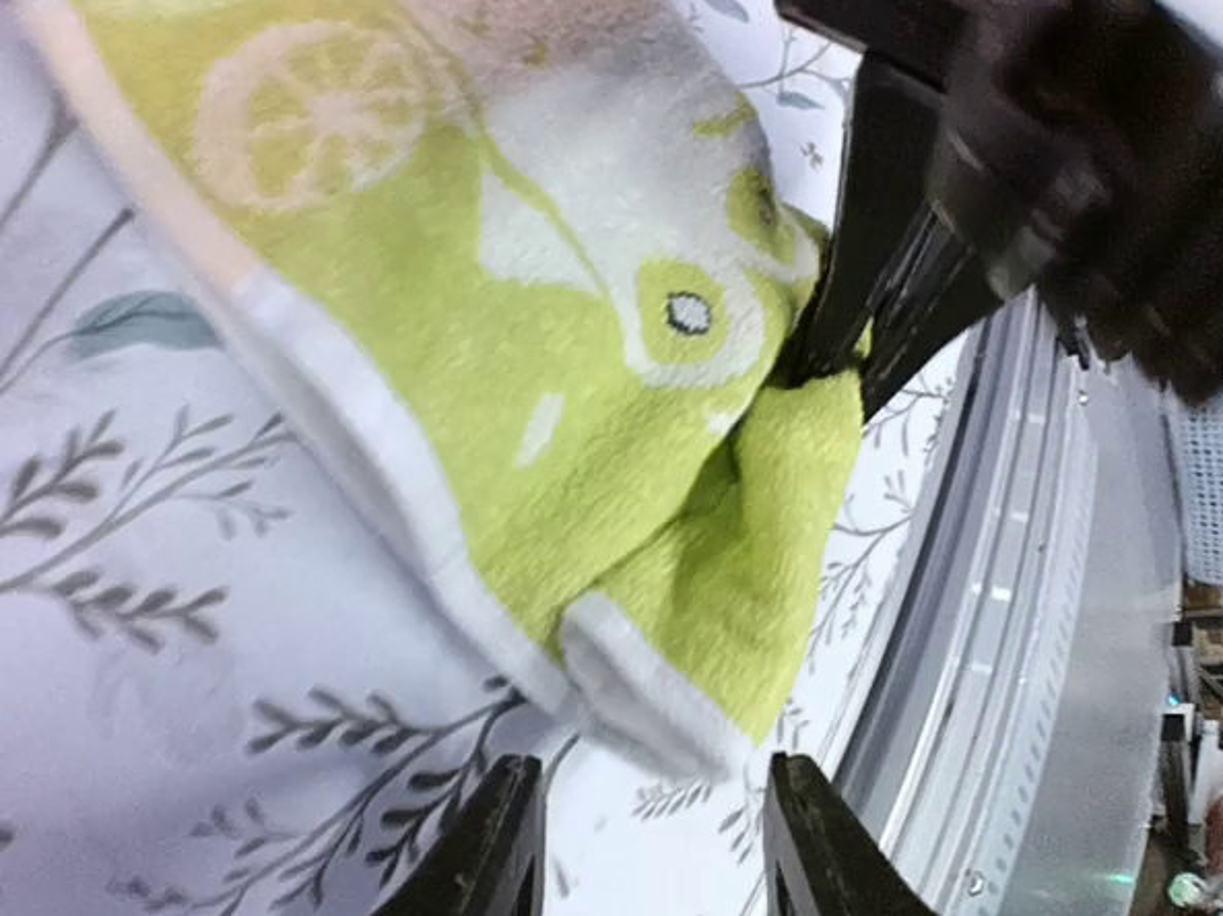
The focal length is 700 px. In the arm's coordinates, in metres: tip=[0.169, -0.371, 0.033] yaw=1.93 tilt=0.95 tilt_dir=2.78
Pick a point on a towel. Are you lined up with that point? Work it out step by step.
Towel: at (460, 186)
Spot straight below the gripper: (541, 748)
Error right in the picture ≈ -0.028 m
Error up in the picture ≈ 0.091 m
Picture right, in the arm's axes = (cos(yaw), sin(yaw)) = (cos(1.93), sin(1.93)) = (-0.352, 0.936)
Picture up, in the arm's axes = (-sin(yaw), cos(yaw)) = (-0.936, -0.352)
Move = error right * picture right + error up * picture up = -0.028 * (-0.352, 0.936) + 0.091 * (-0.936, -0.352) = (-0.075, -0.058) m
Goal = tip + move = (0.169, -0.371) + (-0.075, -0.058) = (0.094, -0.429) m
Length of the move = sqrt((-0.075)^2 + (-0.058)^2) = 0.095 m
Lined up (within 0.02 m)? 0.095 >= 0.02, so no
